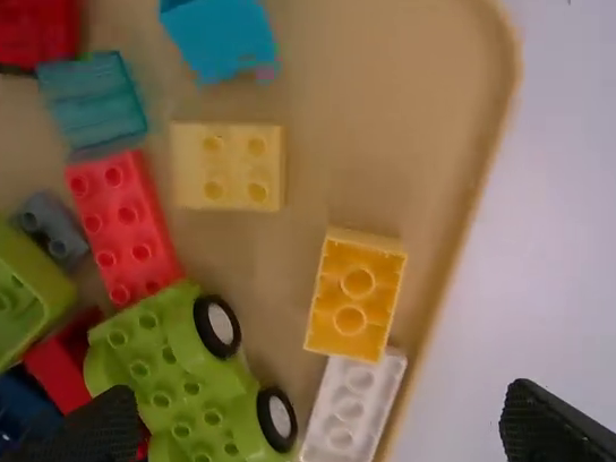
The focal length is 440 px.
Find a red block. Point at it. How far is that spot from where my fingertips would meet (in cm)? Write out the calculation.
Where the fingertips would meet: pixel (322, 407), depth ≈ 9.5 cm
Red block: pixel (123, 225), depth ≈ 18.2 cm
Ahead = object depth − fingertip depth = 18.2 − 9.5 = 8.7 cm
Right of the fingertips ≈ -8.2 cm
Down from the fingertips ≈ -4.3 cm
Straight-line distance = √(ahead² + right² + down²) = √(8.7² + (-8.2)² + (-4.3)²) = 12.7 cm
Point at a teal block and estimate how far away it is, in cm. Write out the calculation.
Location: (93, 100)
Edges: (81, 58), (106, 151)
Apparent size = √((106 − 81)² + (151 − 58)²) = 96 px
Physical size ≈ 3.5 cm
Depth = focal length × physical size / apparent size = 440 × 3.5 / 96 = 16.0 cm
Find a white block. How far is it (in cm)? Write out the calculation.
Location: (354, 413)
Edges: (317, 396), (388, 418)
Apparent size = √((388 − 317)² + (418 − 396)²) = 74 px
Physical size ≈ 3.3 cm
Depth = focal length × physical size / apparent size = 440 × 3.3 / 74 = 19.6 cm
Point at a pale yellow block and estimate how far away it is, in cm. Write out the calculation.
Location: (227, 168)
Edges: (173, 167), (284, 167)
Apparent size = 284 − 173 = 111 px
Physical size ≈ 4.3 cm
Depth = focal length × physical size / apparent size = 440 × 4.3 / 111 = 17.0 cm
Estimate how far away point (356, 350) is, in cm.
17.6
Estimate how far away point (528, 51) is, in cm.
16.5
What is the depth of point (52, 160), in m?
0.191
